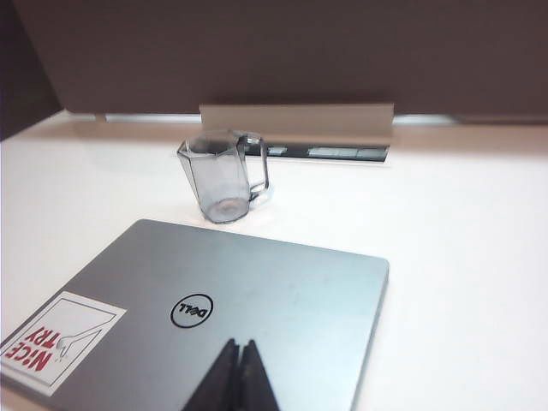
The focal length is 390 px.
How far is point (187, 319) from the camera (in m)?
0.357
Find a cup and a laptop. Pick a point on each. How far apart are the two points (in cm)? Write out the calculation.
Cup: pixel (211, 157), depth ≈ 45.1 cm
Laptop: pixel (130, 337), depth ≈ 35.0 cm
Gap across the image ≈ 18.2 cm
Depth gap = 45.1 - 35.0 = 10.1 cm
Straight-line distance = √(gap across the image² + depth gap²) = √(18.2² + 10.1²) = 20.8 cm
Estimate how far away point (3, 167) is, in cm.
79.3
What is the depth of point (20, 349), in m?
0.356
